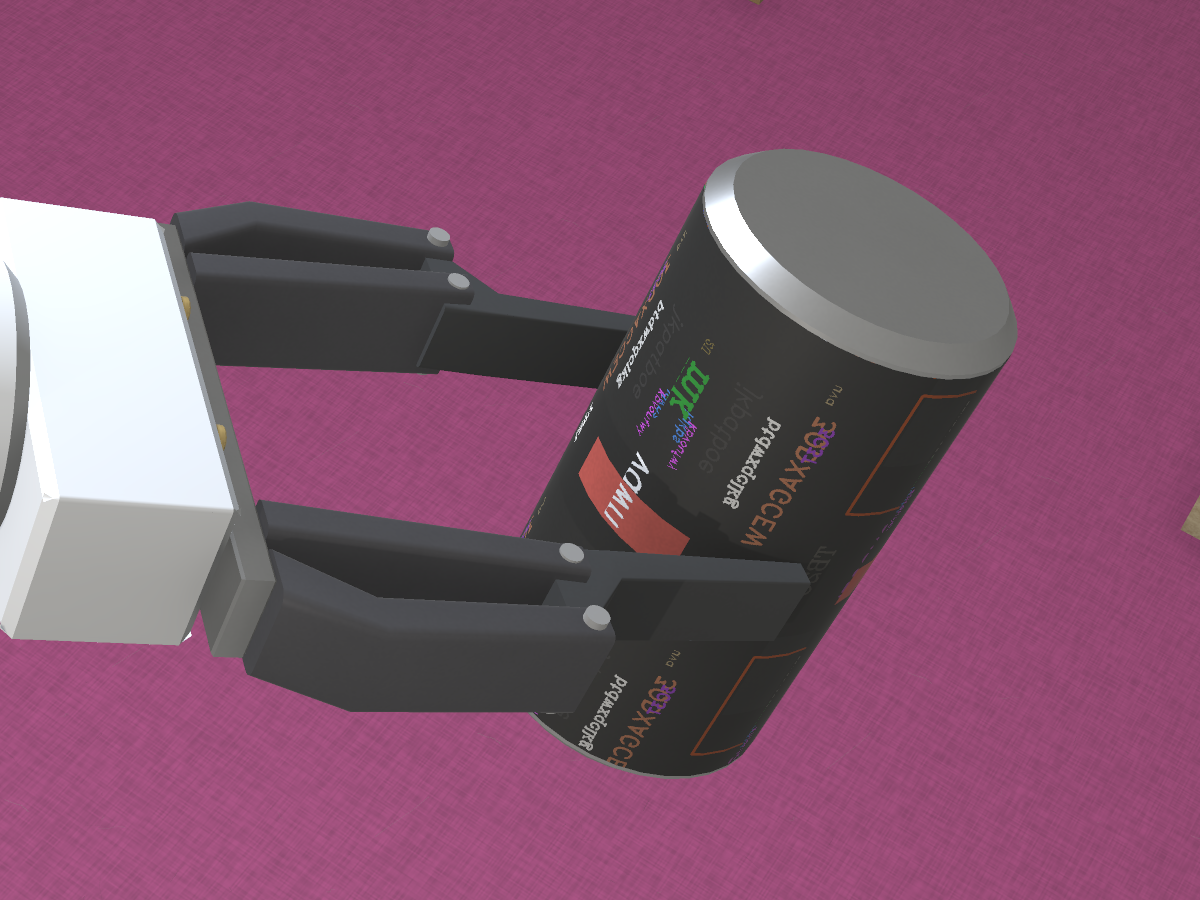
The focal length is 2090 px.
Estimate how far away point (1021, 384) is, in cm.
187.5
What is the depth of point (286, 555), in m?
0.347
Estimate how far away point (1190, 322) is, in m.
1.944
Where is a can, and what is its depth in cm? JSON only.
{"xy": [769, 429], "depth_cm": 38.1}
